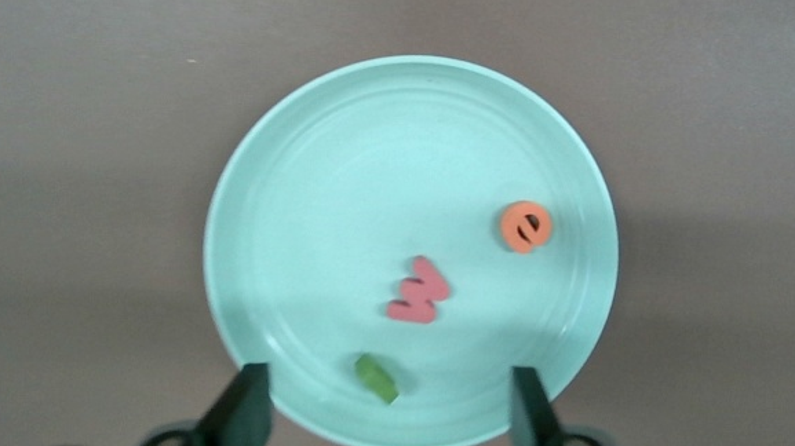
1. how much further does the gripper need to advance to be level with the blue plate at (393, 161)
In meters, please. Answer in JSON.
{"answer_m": 0.114}
